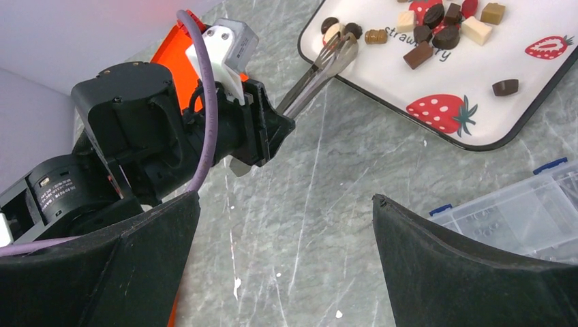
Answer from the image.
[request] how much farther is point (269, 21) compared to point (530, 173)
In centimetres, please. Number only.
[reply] 22.7
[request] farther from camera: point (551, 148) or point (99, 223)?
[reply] point (551, 148)
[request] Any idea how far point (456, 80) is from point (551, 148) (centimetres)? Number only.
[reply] 13.6
